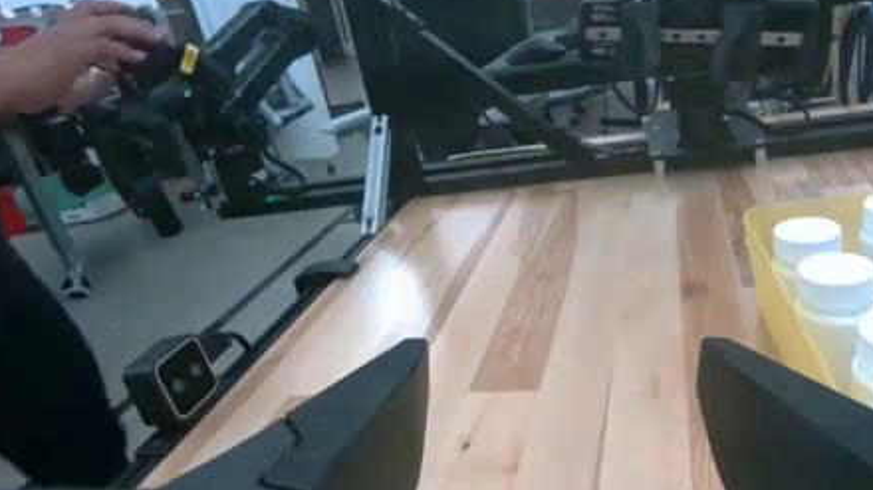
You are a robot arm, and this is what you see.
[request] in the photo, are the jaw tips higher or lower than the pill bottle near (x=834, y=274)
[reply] lower
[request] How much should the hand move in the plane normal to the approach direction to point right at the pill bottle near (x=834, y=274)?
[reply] right: 15.0 cm / down: 6.5 cm
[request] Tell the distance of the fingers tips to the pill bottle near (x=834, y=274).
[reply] approximately 25.4 cm
